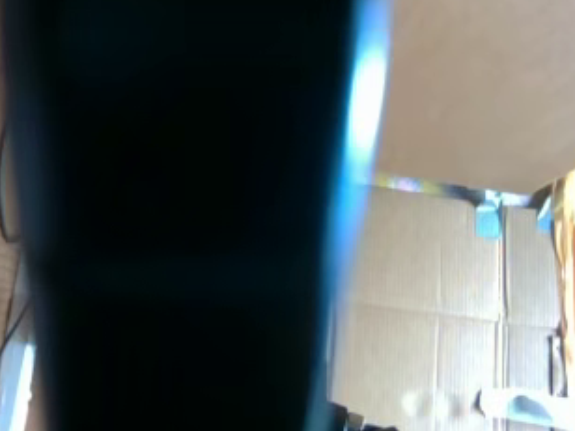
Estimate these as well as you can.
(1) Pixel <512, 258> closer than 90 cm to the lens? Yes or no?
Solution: No
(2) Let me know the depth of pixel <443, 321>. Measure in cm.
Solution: About 114.8 cm.
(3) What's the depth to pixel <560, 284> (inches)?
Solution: That's 47.3 in.
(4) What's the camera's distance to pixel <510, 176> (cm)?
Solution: It's 110.2 cm away.
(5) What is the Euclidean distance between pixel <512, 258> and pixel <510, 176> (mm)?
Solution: approx 177 mm
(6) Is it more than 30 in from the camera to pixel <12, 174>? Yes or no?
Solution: No
